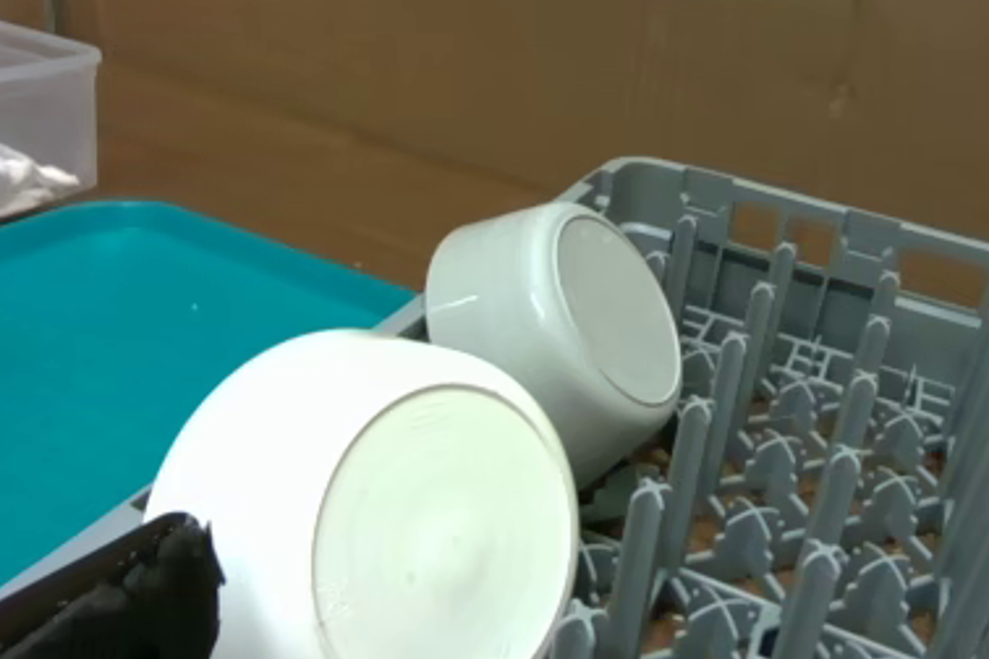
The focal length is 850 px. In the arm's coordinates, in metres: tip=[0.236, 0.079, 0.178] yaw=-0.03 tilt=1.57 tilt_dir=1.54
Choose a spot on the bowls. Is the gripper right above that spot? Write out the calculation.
Bowls: pixel (372, 529)
Going straight down, the gripper lands: below the picture
Gap right in the picture: about -0.045 m
Gap up in the picture: about 0.081 m
Picture right, in the arm's axes = (cos(yaw), sin(yaw)) = (cos(-0.03), sin(-0.03)) = (1.000, -0.030)
Picture up, in the arm's axes = (-sin(yaw), cos(yaw)) = (0.030, 1.000)
Move = gap right * picture right + gap up * picture up = -0.045 * (1.000, -0.030) + 0.081 * (0.030, 1.000) = (-0.043, 0.082) m
Target = tip + move = (0.236, 0.079) + (-0.043, 0.082) = (0.193, 0.161) m
Length of the move = sqrt((-0.043)^2 + 0.082^2) = 0.093 m
Lined up (within 0.02 m)? 0.093 >= 0.02, so no
